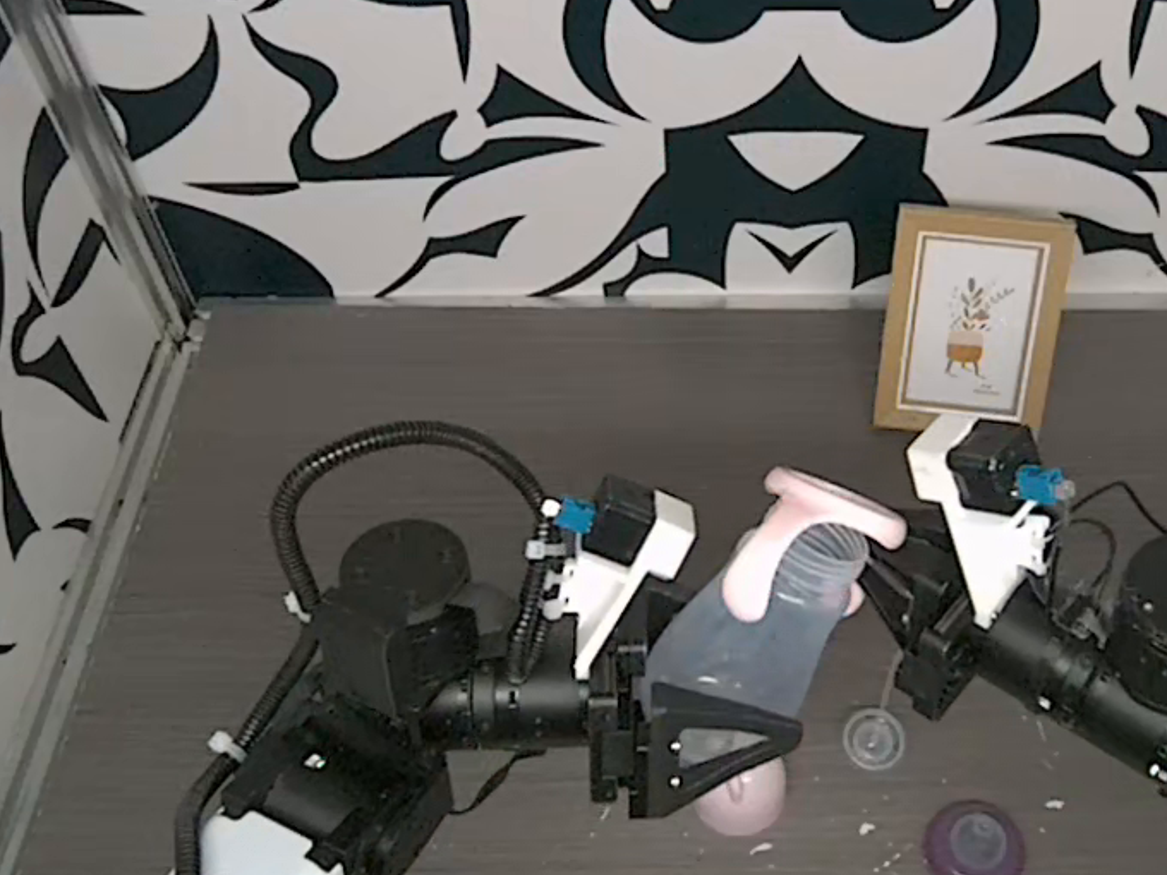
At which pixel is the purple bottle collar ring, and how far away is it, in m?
(972, 844), 0.876 m
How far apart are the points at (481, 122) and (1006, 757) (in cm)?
67.6
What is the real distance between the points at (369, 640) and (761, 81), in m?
0.691
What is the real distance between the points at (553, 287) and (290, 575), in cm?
74.8
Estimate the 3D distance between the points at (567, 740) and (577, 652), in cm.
4.7
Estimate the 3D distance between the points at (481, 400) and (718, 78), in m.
0.360
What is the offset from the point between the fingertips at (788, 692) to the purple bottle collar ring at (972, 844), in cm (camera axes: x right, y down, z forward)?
13.3, 14.4, 21.7
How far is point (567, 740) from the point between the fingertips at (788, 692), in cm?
11.4
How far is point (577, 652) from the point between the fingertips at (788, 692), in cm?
11.4
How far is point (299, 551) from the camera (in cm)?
54.0
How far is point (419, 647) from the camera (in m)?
0.576
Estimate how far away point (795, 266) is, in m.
1.246
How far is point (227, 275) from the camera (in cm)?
124.2
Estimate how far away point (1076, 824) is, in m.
0.909
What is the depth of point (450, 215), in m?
1.192
